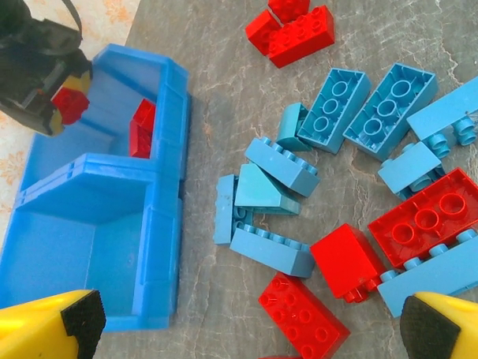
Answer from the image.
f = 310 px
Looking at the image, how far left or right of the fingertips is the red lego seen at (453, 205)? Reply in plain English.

Seen from the wrist camera, the red lego seen at (453, 205) is offset from the fingertips by 0.119 metres to the right.

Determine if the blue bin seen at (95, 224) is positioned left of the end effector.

Yep

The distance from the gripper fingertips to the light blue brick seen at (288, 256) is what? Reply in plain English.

Straight-line range from the fingertips to the light blue brick seen at (288, 256): 0.136 metres.

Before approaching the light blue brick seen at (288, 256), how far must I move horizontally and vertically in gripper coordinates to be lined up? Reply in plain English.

In the tool frame, pointing the fingers straight at the light blue brick seen at (288, 256) calls for a shift of 0.026 metres to the right and 0.070 metres down.

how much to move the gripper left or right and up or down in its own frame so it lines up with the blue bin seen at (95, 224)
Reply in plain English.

The sideways and vertical offset from the gripper's axis to the blue bin seen at (95, 224) is 0.241 metres to the left and 0.183 metres down.

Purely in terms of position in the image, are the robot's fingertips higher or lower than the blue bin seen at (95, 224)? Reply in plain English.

The robot's fingertips are lower in the image.

